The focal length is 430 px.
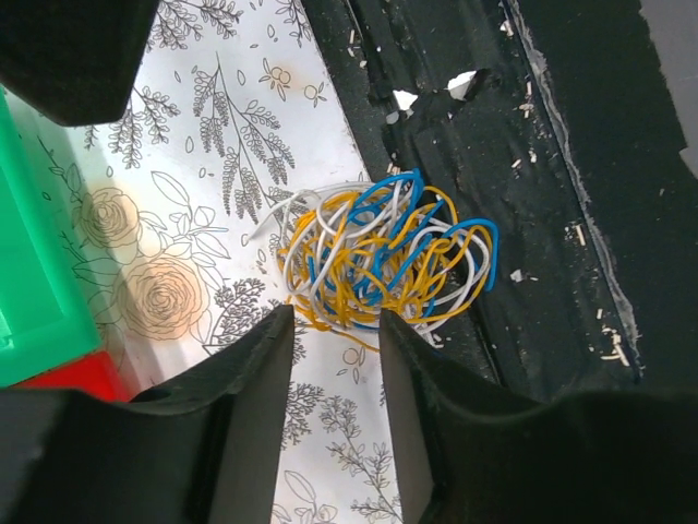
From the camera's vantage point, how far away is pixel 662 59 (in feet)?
0.632

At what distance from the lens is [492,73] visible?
0.629 ft

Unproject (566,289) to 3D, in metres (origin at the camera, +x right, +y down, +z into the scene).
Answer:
(0.109, 0.011, 0.204)

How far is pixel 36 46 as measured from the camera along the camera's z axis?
61mm

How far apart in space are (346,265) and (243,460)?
0.297 feet

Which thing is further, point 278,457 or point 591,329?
point 591,329

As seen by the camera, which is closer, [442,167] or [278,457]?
[278,457]

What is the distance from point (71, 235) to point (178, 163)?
0.057m

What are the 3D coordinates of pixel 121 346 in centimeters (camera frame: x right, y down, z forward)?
(-9.9, 3.7, 19.3)

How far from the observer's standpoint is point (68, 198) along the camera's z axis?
18.6 centimetres

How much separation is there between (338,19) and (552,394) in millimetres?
205

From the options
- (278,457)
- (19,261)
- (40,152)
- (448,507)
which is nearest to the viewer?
(448,507)

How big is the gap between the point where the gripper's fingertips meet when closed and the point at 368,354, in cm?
5.6

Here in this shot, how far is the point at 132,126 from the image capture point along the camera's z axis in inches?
7.26

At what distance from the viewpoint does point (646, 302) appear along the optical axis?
203 mm

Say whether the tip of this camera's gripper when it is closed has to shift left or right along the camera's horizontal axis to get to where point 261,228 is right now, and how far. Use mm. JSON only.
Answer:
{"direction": "left", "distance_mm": 34}

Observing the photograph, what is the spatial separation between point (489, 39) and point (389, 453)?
0.196 metres

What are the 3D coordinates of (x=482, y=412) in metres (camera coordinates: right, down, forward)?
(0.021, 0.021, 0.062)

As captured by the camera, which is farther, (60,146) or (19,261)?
(60,146)

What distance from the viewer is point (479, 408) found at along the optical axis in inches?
2.56

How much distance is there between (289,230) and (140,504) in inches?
5.99

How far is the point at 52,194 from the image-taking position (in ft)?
0.608

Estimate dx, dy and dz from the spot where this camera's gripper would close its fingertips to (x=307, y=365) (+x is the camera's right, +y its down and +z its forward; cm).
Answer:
(-1.4, 2.8, 4.8)

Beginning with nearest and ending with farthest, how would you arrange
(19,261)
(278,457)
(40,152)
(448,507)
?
(448,507) < (278,457) < (19,261) < (40,152)

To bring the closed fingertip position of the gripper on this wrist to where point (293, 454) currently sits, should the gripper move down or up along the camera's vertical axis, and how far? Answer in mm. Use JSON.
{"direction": "down", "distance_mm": 71}

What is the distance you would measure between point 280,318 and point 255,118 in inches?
3.99

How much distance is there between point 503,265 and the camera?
20.2cm
